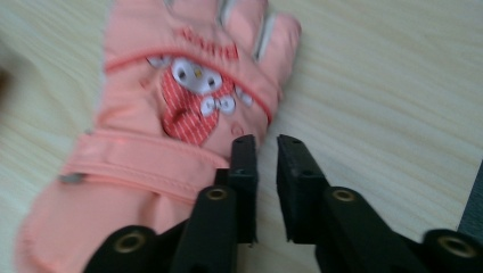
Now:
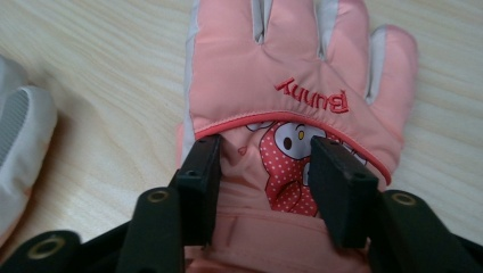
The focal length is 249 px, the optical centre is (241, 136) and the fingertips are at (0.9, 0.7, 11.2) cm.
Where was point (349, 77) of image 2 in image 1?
[241, 41]
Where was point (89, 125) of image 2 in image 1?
[30, 82]
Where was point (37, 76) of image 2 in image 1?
out of view
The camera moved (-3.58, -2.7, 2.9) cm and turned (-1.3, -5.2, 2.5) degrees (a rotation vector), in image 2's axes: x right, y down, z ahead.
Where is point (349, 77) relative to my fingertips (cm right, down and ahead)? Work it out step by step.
Match in image 1: (241, 41)
Lens distortion: small
Without the rotation = (241, 41) rotated by (1.3, 5.2, -2.5) degrees = (259, 34)
Parallax in x = 259 − 349 = -90 px
Pixels from centre = 259 − 241 = 18 px
Depth = (focal length × move right − pixels from centre × move ahead) ÷ parallax = (249 × (-3.58) − 18 × 2.9) ÷ (-90) = (-891.42 − 52.2) ÷ (-90) = -943.62 ÷ (-90) = 10.5 cm
Right of the camera = (x − centre x) × depth ÷ focal length = (349 − 241) × 10.5 ÷ 249 = 4.6 cm
Down from the camera = (y − centre y) × depth ÷ focal length = (77 − 136) × 10.5 ÷ 249 = -2.5 cm
From the fingertips = (right, down, depth) − fingertips = (4.6, -2.5, 10.5) − (0.9, 0.7, 11.2) = (3.7, -3.2, -0.7) cm
Would the fingertips close on that exact spot? no
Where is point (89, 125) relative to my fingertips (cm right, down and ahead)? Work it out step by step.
Match in image 1: (30, 82)
Lens distortion: small
Without the rotation = (30, 82) rotated by (1.3, 5.2, -2.5) degrees = (63, 88)
Parallax in y = 88 − 125 = -37 px
Pixels from centre = 88 − 136 = -48 px
Depth = (focal length × move down − pixels from centre × move ahead) ÷ parallax = (249 × (-2.7) − (-48) × 2.9) ÷ (-37) = (-672.3 − (-139.2)) ÷ (-37) = -533.1 ÷ (-37) = 14.4 cm
Right of the camera = (x − centre x) × depth ÷ focal length = (89 − 241) × 14.4 ÷ 249 = -8.8 cm
Down from the camera = (y − centre y) × depth ÷ focal length = (125 − 136) × 14.4 ÷ 249 = -0.6 cm
From the fingertips = (right, down, depth) − fingertips = (-8.8, -0.6, 14.4) − (0.9, 0.7, 11.2) = (-9.7, -1.3, 3.2) cm
Would the fingertips close on that exact spot? no
